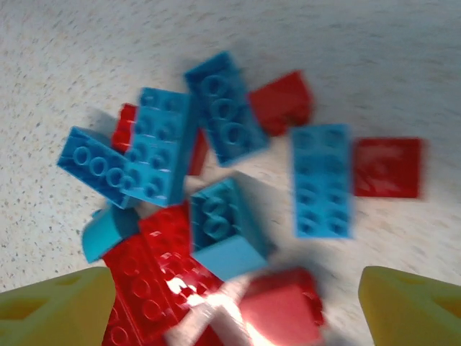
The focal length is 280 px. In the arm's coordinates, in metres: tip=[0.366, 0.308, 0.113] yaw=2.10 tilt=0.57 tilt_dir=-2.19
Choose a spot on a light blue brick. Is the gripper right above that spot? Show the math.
Light blue brick: pixel (220, 227)
Where the gripper would land: (271, 236)
Error right in the image ≈ -0.028 m
Error up in the image ≈ 0.008 m
Image right, in the arm's axes = (cos(yaw), sin(yaw)) = (cos(2.10), sin(2.10)) = (-0.505, 0.863)
Image up, in the arm's axes = (-sin(yaw), cos(yaw)) = (-0.863, -0.505)
Move = error right * image right + error up * image up = -0.028 * (-0.505, 0.863) + 0.008 * (-0.863, -0.505) = (0.007, -0.028) m
New position = tip + move = (0.366, 0.308) + (0.007, -0.028) = (0.373, 0.280) m
Distance to move = sqrt(0.007^2 + (-0.028)^2) = 0.029 m
Lined up (within 0.02 m)? 0.029 >= 0.02, so no
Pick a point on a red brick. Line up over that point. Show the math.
Red brick: pixel (284, 303)
Where the gripper would land: (271, 236)
Error right in the image ≈ 0.011 m
Error up in the image ≈ -0.031 m
Image right, in the arm's axes = (cos(yaw), sin(yaw)) = (cos(2.10), sin(2.10)) = (-0.505, 0.863)
Image up, in the arm's axes = (-sin(yaw), cos(yaw)) = (-0.863, -0.505)
Move = error right * image right + error up * image up = 0.011 * (-0.505, 0.863) + (-0.031) * (-0.863, -0.505) = (0.021, 0.025) m
New position = tip + move = (0.366, 0.308) + (0.021, 0.025) = (0.387, 0.333) m
Distance to move = sqrt(0.021^2 + 0.025^2) = 0.033 m
Already lined up (within 0.02 m)? 0.033 >= 0.02, so no
